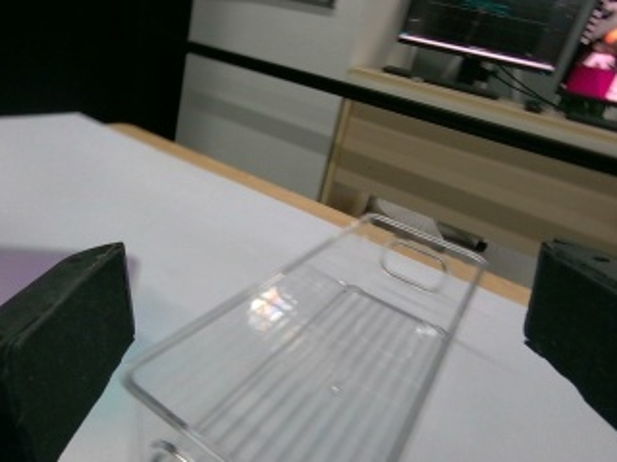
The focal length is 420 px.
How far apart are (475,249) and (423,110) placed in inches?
45.79

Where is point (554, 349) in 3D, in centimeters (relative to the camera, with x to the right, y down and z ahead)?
(5.0, 2.4, 8.7)

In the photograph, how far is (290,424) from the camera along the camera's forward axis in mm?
231

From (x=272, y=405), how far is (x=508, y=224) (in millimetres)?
1324

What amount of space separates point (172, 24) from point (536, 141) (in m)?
1.286

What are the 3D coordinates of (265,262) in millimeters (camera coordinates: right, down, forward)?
(-40, 29, 385)

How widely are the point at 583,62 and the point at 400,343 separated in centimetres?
157.7

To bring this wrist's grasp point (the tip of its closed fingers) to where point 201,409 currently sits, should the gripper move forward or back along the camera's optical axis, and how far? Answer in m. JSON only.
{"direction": "forward", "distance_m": 0.105}

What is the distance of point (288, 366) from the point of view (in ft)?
0.886

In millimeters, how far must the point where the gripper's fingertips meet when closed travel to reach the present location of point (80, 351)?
62

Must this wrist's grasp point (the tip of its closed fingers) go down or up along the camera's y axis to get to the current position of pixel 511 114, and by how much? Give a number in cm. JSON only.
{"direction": "up", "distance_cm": 35.1}

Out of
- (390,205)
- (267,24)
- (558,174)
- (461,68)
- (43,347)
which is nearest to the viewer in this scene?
(43,347)

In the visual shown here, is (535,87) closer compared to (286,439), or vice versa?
(286,439)

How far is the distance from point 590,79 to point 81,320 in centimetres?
179.1

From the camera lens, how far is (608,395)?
75 mm

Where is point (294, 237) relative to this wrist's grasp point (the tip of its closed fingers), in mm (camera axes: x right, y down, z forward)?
(-20, 1, 332)

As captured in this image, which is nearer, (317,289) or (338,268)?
(317,289)

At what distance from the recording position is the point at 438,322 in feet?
1.160

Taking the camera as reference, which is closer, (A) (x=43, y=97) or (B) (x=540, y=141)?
(B) (x=540, y=141)

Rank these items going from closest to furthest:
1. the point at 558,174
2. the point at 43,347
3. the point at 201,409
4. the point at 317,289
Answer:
the point at 43,347
the point at 201,409
the point at 317,289
the point at 558,174

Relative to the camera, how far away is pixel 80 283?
0.072 metres

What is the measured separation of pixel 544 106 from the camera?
139.9 centimetres

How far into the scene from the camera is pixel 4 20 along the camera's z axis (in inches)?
45.91

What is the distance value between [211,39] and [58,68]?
0.577 metres

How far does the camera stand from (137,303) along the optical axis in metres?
0.294

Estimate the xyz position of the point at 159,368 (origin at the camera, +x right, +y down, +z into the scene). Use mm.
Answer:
(-62, 57, 170)

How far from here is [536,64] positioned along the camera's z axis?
153.4 cm
